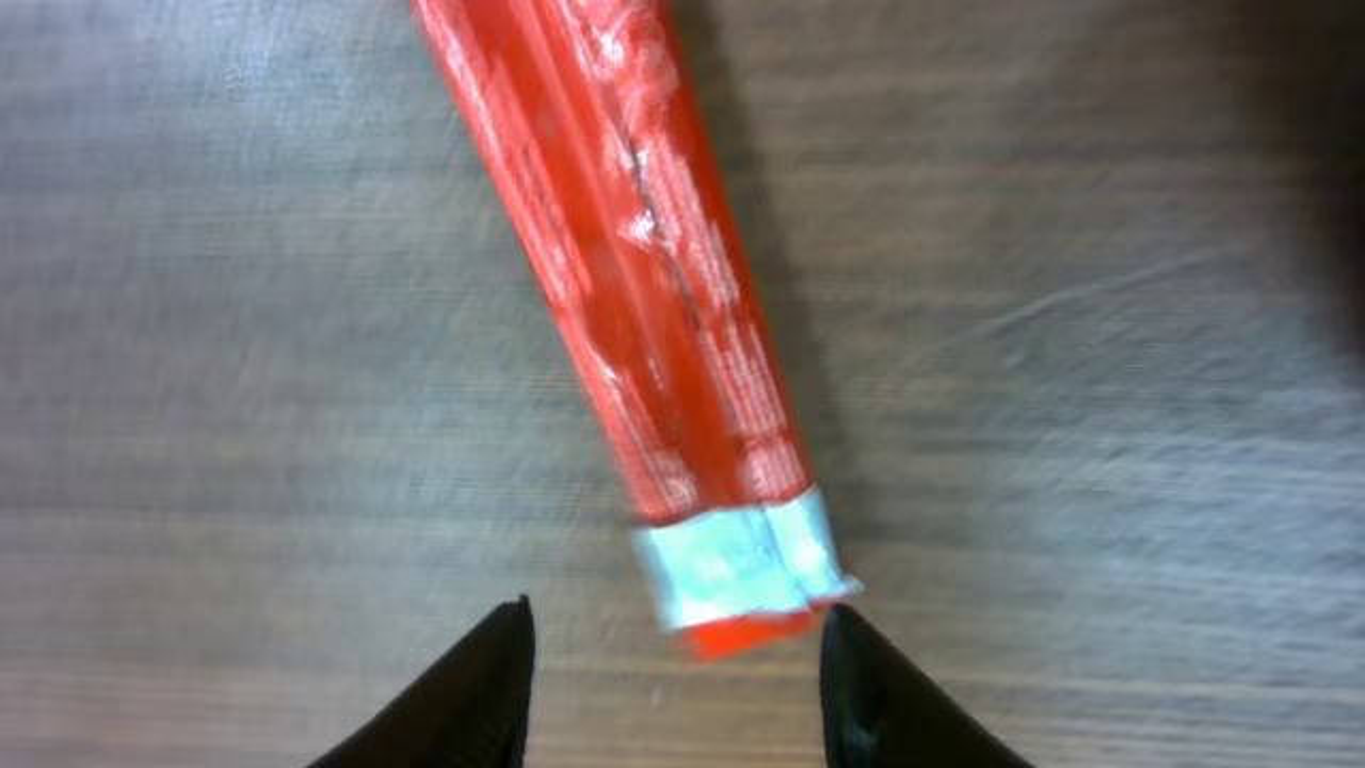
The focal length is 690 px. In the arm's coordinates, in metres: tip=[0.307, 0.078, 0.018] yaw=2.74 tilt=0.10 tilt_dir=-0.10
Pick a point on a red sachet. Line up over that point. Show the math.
Red sachet: pixel (561, 67)
Going straight down, the gripper lands at: (684, 558)
Error right in the picture: about -0.017 m
Error up in the picture: about 0.070 m
Picture right, in the arm's axes = (cos(yaw), sin(yaw)) = (cos(2.74), sin(2.74)) = (-0.920, 0.391)
Picture up, in the arm's axes = (-sin(yaw), cos(yaw)) = (-0.391, -0.920)
Move = error right * picture right + error up * picture up = -0.017 * (-0.920, 0.391) + 0.070 * (-0.391, -0.920) = (-0.012, -0.071) m
New position = tip + move = (0.307, 0.078) + (-0.012, -0.071) = (0.295, 0.007) m
Length of the move = sqrt((-0.012)^2 + (-0.071)^2) = 0.072 m
Lined up to begin with (within 0.02 m)? 0.072 >= 0.02, so no
